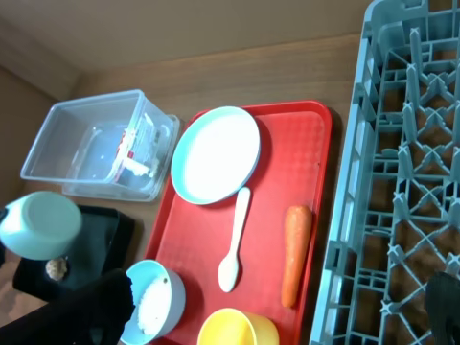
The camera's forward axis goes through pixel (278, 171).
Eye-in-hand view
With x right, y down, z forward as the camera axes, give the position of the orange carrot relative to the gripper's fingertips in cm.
(2.7, 2.5, 31.4)

